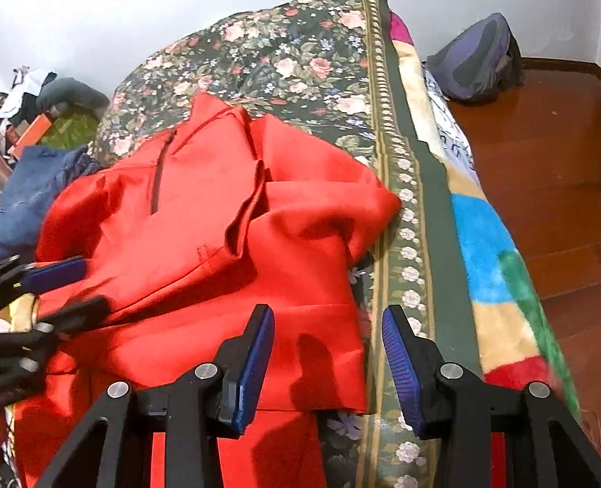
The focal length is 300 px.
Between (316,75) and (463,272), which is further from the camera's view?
(316,75)

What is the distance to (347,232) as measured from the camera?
7.13 inches

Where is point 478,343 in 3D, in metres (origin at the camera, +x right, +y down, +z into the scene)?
(0.102, 0.058, 0.146)

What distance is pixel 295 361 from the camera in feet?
0.448

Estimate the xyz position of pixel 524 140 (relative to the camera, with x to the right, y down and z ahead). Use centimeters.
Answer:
(86.6, -40.7, 88.5)

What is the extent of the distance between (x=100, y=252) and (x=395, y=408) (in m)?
0.387

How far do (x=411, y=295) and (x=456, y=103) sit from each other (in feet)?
4.242

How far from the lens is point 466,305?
16.4cm

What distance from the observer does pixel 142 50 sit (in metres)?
1.196

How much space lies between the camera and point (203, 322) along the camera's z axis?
154mm

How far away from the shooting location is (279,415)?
0.124 metres

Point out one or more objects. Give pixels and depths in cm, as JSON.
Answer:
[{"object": "floral cover", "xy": [294, 57], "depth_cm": 53.7}, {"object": "colourful blanket", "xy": [496, 259], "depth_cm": 19.5}, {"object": "purple backpack", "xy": [477, 61], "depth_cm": 91.5}]

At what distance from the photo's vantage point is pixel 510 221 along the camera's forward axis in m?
0.756

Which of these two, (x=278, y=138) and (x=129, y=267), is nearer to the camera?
(x=129, y=267)

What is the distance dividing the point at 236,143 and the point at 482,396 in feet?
0.819

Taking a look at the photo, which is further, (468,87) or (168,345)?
(468,87)

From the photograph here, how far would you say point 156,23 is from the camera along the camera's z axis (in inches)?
42.64

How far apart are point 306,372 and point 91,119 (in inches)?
79.17
